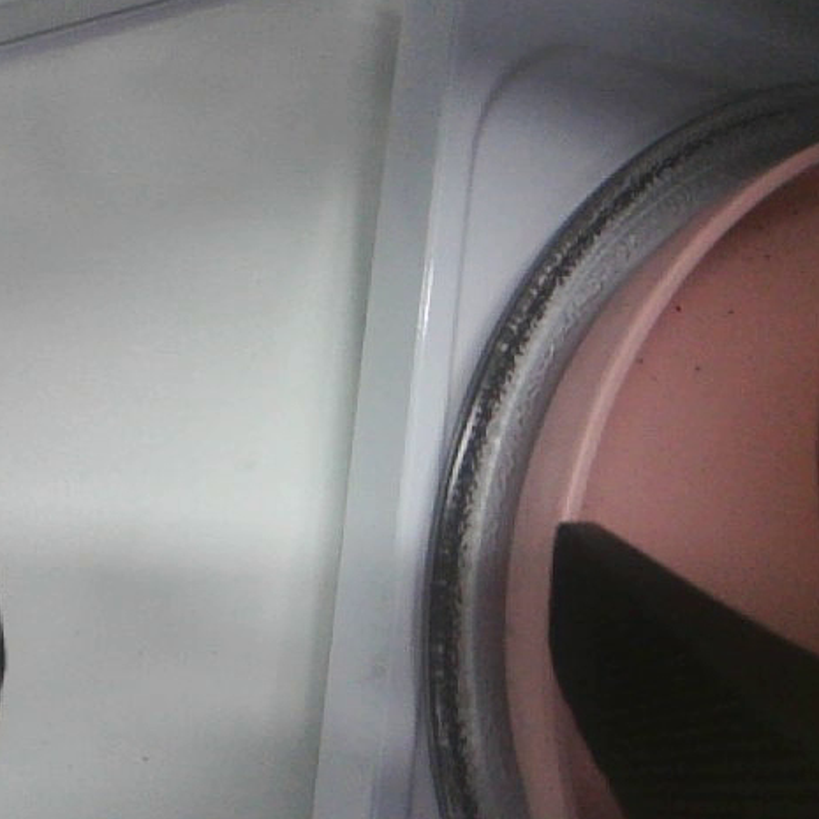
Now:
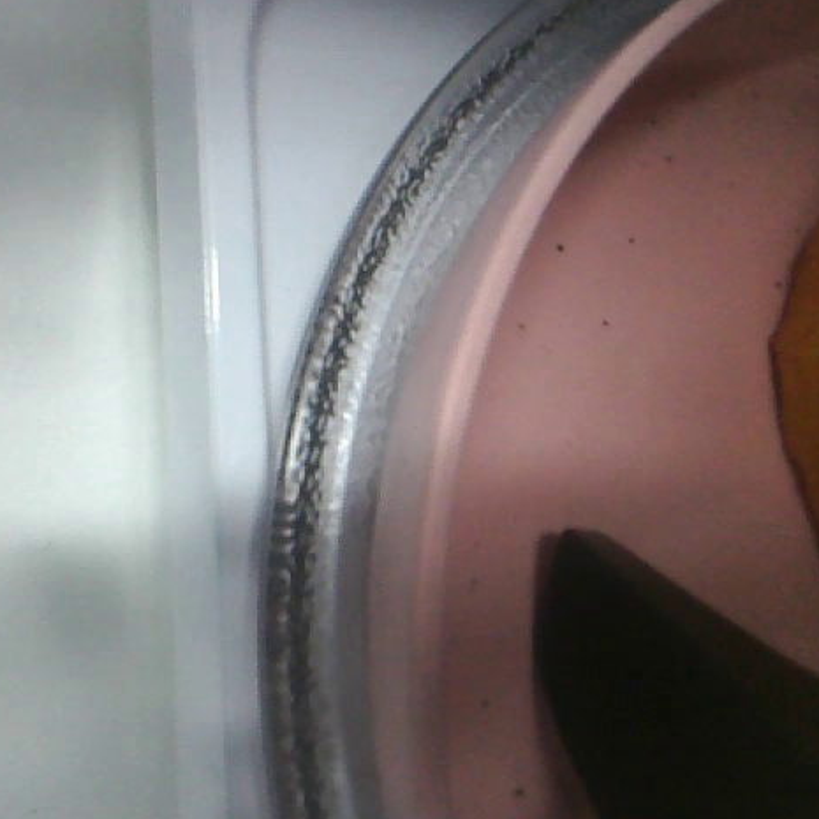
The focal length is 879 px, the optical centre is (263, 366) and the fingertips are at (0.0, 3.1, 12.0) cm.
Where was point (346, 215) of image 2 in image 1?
[521, 259]
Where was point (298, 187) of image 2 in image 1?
[495, 230]
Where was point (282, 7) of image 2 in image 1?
[505, 103]
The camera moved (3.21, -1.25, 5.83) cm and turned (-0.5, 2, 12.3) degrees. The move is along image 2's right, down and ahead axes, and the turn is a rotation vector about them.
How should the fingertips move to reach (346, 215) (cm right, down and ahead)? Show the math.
Same point in image 1: (521, 259)
Lens distortion: small
With the camera's turn undone = (521, 259) rotated by (0.5, -2, -12.3) degrees = (459, 203)
Parallax in x = 459 − 346 = 113 px
Pixels from centre = 459 − 263 = 196 px
Depth = (focal length × move right − pixels from centre × move ahead) ÷ parallax = (879 × 3.21 − 196 × 5.83) ÷ 113 = (2821.59 − 1142.68) ÷ 113 = 1678.91 ÷ 113 = 14.9 cm
Right of the camera = (x − centre x) × depth ÷ focal length = (346 − 263) × 14.9 ÷ 879 = 1.4 cm
Down from the camera = (y − centre y) × depth ÷ focal length = (215 − 366) × 14.9 ÷ 879 = -2.6 cm
Offset = (right, down, depth) − fingertips = (1.4, -2.6, 14.9) − (0.0, 3.1, 12.0) = (1.4, -5.7, 2.9) cm
Would closing now pinch that exact spot? no
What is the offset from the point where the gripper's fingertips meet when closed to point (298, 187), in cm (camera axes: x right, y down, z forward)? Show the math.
Same point in image 1: (495, 230)
Lens distortion: small
With the camera's turn undone = (495, 230) rotated by (0.5, -2, -12.3) degrees = (428, 181)
Parallax in x = 428 − 298 = 130 px
Pixels from centre = 428 − 263 = 165 px
Depth = (focal length × move right − pixels from centre × move ahead) ÷ parallax = (879 × 3.21 − 165 × 5.83) ÷ 130 = (2821.59 − 961.95) ÷ 130 = 1859.64 ÷ 130 = 14.3 cm
Right of the camera = (x − centre x) × depth ÷ focal length = (298 − 263) × 14.3 ÷ 879 = 0.6 cm
Down from the camera = (y − centre y) × depth ÷ focal length = (187 − 366) × 14.3 ÷ 879 = -2.9 cm
Offset = (right, down, depth) − fingertips = (0.6, -2.9, 14.3) − (0.0, 3.1, 12.0) = (0.6, -6.0, 2.3) cm
Would closing now pinch that exact spot? no
